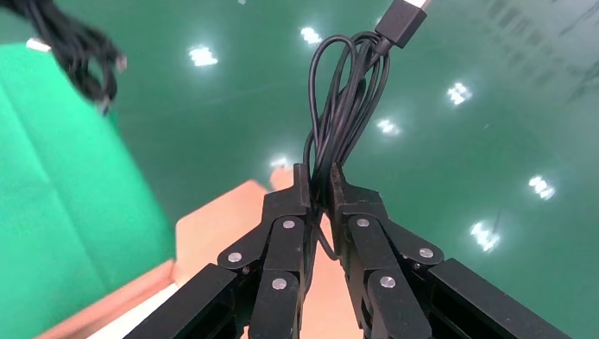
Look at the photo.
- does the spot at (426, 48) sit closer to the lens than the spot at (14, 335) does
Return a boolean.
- false
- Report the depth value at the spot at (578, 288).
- ~31.8 inches
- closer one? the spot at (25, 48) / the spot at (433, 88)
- the spot at (25, 48)
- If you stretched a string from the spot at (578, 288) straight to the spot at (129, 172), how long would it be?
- ~36.7 inches
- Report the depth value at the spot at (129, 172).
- ~23.7 inches
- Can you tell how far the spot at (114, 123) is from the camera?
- ~25.7 inches
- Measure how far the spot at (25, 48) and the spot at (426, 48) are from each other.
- ~40.4 inches
